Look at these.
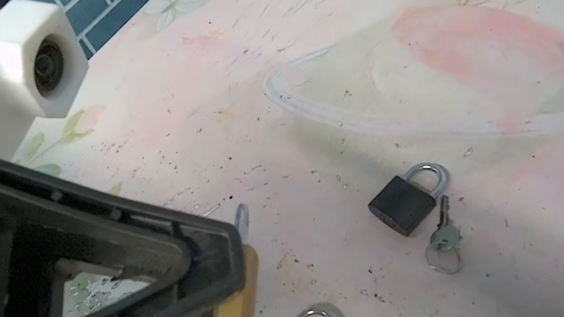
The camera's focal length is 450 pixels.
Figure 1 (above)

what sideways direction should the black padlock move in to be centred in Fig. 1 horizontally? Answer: Left.
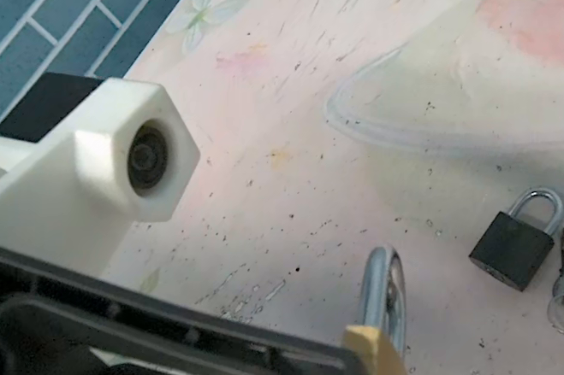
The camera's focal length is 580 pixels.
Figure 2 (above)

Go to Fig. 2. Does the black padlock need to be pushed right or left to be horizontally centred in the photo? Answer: Left.
